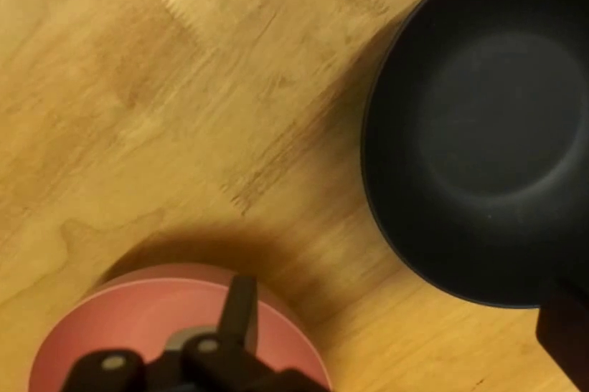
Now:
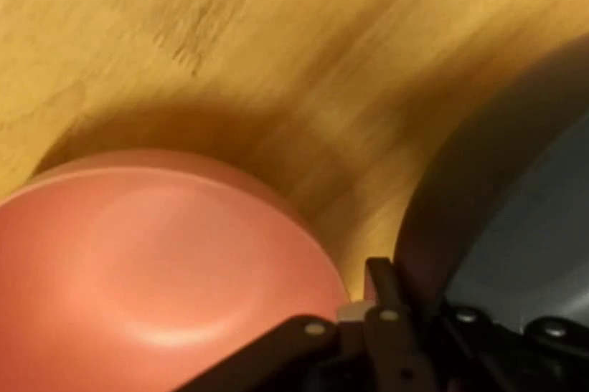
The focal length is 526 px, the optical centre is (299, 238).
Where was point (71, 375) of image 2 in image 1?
out of view
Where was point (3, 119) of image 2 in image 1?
[100, 227]
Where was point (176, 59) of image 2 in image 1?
[232, 203]
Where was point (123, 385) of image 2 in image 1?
out of view
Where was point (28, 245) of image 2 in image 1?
[96, 321]
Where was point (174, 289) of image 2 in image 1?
hidden
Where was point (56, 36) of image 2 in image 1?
[152, 178]
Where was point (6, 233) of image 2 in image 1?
[88, 311]
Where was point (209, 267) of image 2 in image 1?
hidden
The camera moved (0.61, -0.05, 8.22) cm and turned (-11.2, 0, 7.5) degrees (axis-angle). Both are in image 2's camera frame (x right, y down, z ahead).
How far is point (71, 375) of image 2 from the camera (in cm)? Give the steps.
Same point in image 1: out of view, so can't triangulate
Estimated depth ≈ 28.4 cm
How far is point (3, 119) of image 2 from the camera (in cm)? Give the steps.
Same point in image 1: (100, 227)
Lens distortion: small
Without the rotation = (100, 227) rotated by (11.2, 0, -7.5) degrees = (90, 150)
Disparity in x = 90 - 3 = 87 px
Pixels from centre = 90 - 299 = -209 px
Depth = (focal length * move right - pixels from centre * move ahead) / disparity = (526 * 0.61 - (-209) * 8.22) / 87 = (320.86 - (-1717.98)) / 87 = 2038.84 / 87 = 23.4 cm
